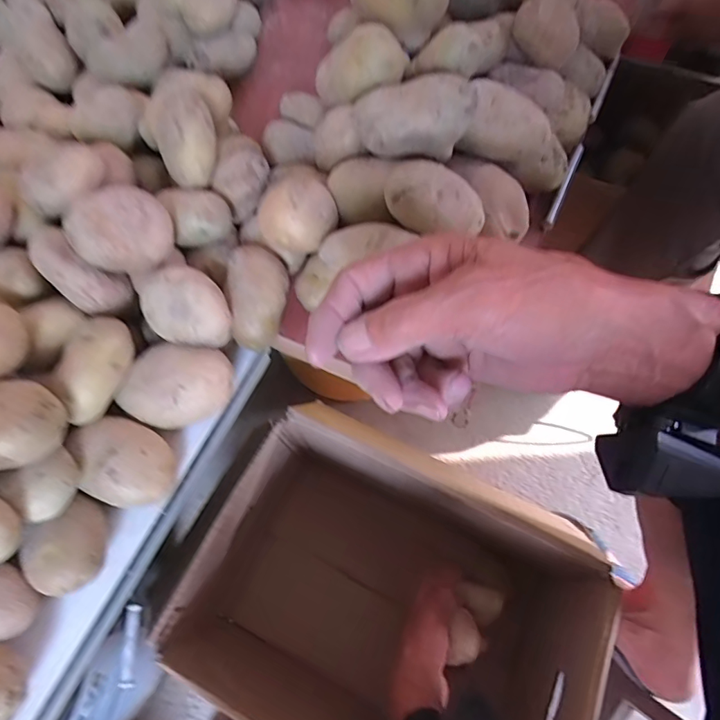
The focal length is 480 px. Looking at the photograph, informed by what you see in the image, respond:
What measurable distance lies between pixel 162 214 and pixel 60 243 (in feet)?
0.250

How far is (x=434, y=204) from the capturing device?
0.338 meters

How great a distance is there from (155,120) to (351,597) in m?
0.626

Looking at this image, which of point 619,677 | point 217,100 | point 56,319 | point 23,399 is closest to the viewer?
point 23,399

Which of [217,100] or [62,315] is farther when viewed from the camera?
[217,100]

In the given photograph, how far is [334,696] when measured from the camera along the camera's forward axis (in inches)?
23.34

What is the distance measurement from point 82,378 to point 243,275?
0.137m

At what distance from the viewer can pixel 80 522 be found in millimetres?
342

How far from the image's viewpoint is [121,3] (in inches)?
21.52

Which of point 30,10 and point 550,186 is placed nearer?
point 550,186

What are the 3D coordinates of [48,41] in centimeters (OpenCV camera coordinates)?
(-30.7, -31.4, 47.6)

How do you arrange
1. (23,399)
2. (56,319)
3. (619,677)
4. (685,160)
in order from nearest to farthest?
(23,399) < (56,319) < (685,160) < (619,677)

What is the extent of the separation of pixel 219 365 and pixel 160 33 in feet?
1.198

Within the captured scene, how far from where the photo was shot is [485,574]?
0.652 metres

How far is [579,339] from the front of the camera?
209 mm

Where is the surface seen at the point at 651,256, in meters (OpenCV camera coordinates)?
(0.319, -0.113, 0.529)

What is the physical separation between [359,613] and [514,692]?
218 millimetres

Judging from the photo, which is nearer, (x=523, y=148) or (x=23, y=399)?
(x=23, y=399)

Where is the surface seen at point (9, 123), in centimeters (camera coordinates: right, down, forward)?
(-35.5, -24.0, 48.9)

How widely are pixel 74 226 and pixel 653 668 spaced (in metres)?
0.723

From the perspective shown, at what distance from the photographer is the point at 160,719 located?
66.0cm

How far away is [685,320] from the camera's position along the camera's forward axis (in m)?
0.212

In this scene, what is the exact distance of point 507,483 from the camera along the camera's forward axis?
0.763m
